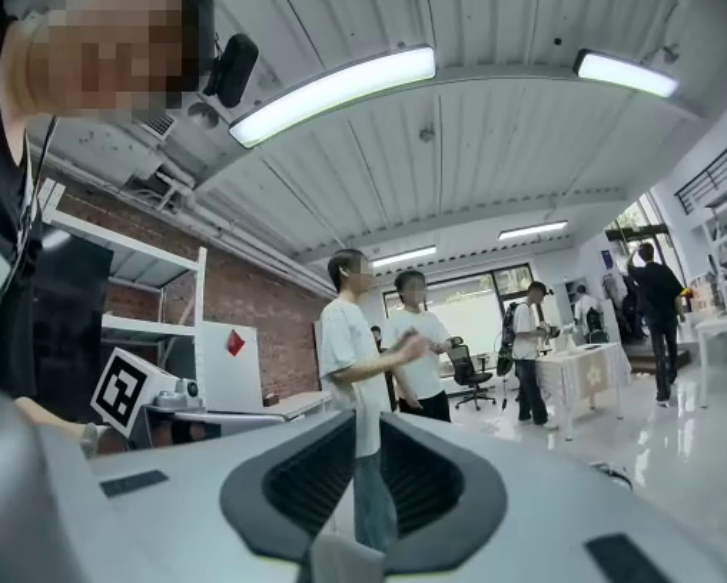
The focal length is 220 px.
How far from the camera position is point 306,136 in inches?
60.23

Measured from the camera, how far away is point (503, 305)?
13.213ft

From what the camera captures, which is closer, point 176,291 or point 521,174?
point 176,291

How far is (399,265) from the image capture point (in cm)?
431.7

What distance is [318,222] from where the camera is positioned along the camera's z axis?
2638 millimetres

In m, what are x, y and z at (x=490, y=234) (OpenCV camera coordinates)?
(2.196, -1.033, 3.394)

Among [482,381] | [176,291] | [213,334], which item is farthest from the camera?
[482,381]

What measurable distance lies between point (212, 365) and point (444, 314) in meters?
4.151

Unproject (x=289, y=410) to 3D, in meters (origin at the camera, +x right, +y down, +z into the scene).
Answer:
(-0.717, 1.130, 1.830)

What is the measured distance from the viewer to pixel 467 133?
1.585 m

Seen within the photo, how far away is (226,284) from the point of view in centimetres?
207.5

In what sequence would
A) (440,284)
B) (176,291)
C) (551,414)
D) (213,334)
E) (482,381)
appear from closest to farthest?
(213,334) < (176,291) < (551,414) < (482,381) < (440,284)

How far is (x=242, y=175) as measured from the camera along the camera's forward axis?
1731 mm

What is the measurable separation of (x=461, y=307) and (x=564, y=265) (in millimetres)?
2487

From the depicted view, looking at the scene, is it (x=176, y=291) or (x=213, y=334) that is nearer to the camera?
(x=213, y=334)

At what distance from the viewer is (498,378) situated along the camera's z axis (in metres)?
3.343

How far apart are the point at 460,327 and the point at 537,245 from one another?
8.052 feet

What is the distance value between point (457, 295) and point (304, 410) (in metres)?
3.710

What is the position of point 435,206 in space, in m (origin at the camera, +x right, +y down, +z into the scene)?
(0.916, -1.094, 2.605)

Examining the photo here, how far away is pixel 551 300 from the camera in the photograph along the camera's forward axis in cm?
332.4

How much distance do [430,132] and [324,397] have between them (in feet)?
9.675

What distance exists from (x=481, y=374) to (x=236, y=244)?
3739 millimetres

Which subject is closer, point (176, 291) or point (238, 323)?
point (176, 291)
